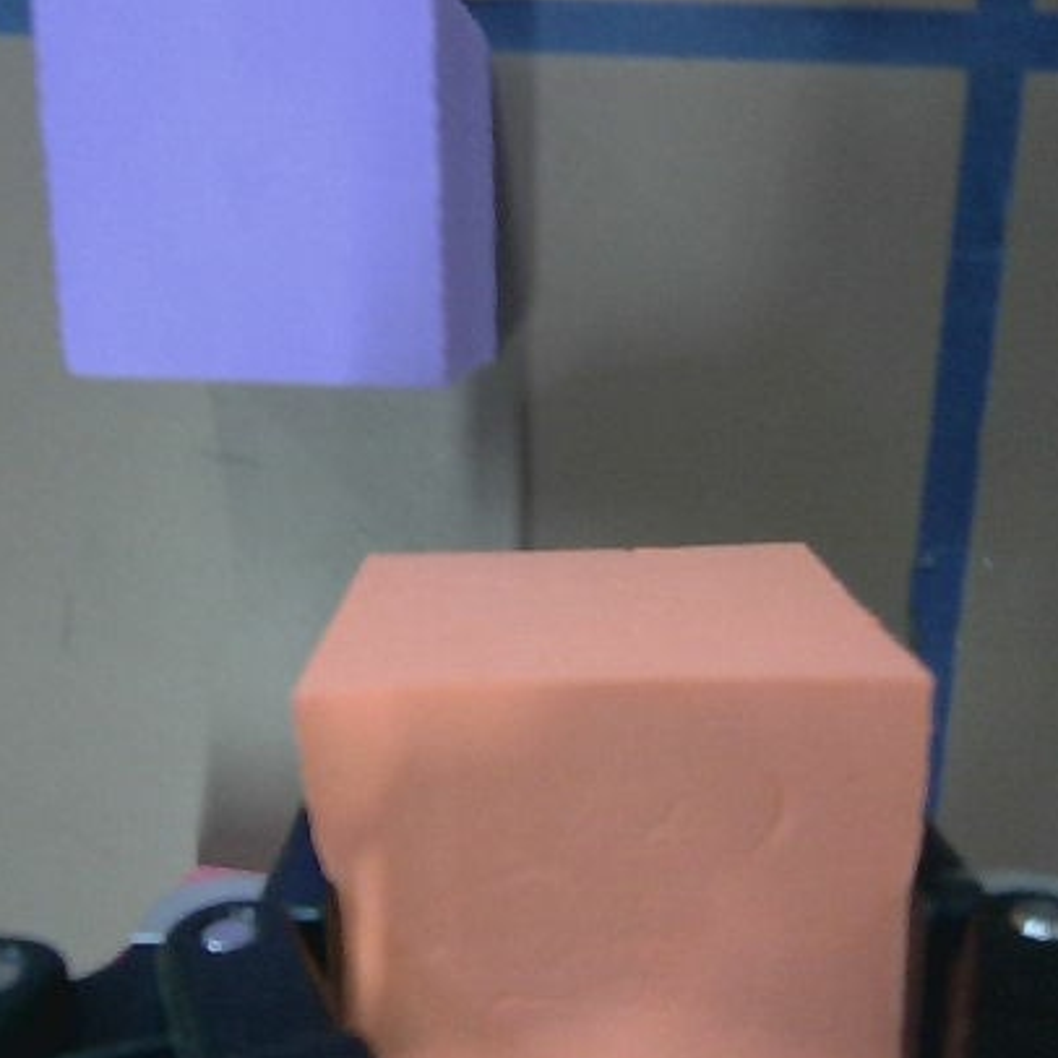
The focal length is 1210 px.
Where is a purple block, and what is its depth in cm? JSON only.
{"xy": [269, 131], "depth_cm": 17.8}
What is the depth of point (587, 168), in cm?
22.7
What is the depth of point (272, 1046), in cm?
9.0
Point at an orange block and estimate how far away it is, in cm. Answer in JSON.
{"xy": [616, 783], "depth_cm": 11.8}
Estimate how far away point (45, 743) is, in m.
0.263
